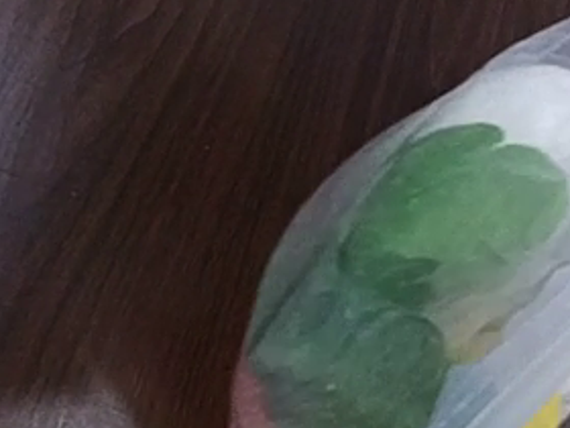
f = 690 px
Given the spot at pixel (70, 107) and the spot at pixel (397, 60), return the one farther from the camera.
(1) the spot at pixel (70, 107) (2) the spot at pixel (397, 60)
2
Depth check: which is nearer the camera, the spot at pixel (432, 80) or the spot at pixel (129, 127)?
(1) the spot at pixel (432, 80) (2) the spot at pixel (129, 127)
2
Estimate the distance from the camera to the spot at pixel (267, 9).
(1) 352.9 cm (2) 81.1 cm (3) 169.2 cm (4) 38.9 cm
4
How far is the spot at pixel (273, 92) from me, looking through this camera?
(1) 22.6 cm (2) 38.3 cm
2
